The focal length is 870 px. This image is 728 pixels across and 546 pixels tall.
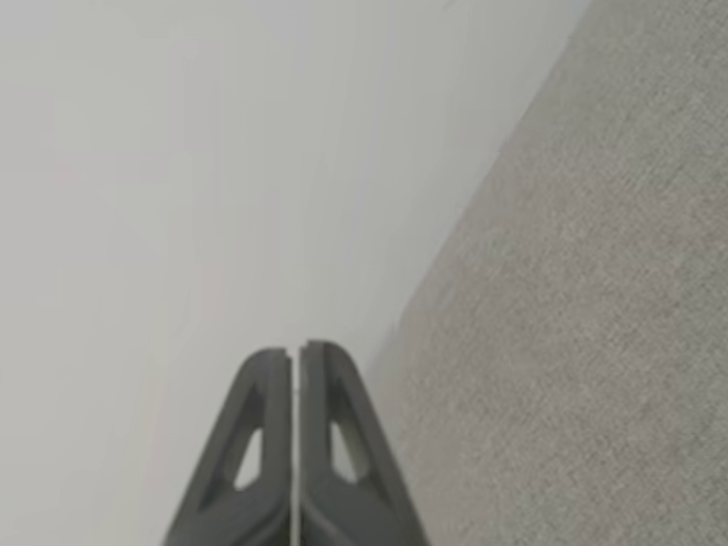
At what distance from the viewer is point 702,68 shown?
0.295 meters

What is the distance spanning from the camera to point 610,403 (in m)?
0.272

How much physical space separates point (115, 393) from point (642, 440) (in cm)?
54.6

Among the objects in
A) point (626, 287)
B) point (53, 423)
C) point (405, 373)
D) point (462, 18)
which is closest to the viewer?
point (626, 287)

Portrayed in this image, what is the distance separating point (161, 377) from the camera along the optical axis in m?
0.715

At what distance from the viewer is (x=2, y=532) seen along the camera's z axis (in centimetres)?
78.9

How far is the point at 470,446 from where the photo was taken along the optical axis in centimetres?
34.2

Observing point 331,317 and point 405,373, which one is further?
point 331,317

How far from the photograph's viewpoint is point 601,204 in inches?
12.61

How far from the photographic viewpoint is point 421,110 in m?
0.619

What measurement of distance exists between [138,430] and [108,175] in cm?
24.0

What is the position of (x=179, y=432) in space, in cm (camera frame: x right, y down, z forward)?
(-15.8, 13.6, 74.5)

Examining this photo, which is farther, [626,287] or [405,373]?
[405,373]

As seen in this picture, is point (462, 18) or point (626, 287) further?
point (462, 18)

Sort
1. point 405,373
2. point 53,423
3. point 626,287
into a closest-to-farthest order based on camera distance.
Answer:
point 626,287 < point 405,373 < point 53,423

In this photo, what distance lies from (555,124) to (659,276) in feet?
0.412

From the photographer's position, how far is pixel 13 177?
0.608 metres

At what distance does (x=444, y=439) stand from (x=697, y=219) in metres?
0.144

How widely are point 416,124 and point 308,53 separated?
9.3cm

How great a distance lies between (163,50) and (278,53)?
3.05 inches

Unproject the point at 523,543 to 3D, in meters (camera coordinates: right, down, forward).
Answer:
(0.050, 0.085, 0.289)

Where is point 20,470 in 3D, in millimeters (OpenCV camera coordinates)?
(-301, 174, 753)

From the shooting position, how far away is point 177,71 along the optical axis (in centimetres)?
58.2
